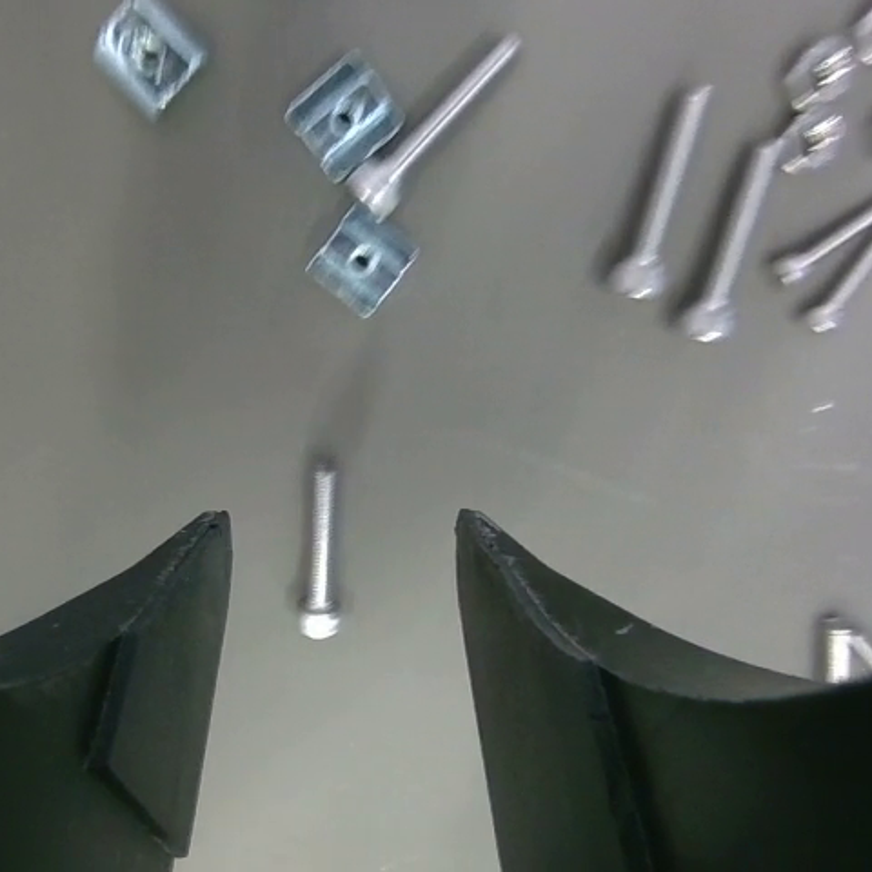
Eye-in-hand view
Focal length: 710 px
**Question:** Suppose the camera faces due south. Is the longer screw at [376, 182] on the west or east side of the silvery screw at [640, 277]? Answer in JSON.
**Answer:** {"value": "east"}

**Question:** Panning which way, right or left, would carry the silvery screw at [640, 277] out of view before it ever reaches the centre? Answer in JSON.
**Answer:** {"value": "left"}

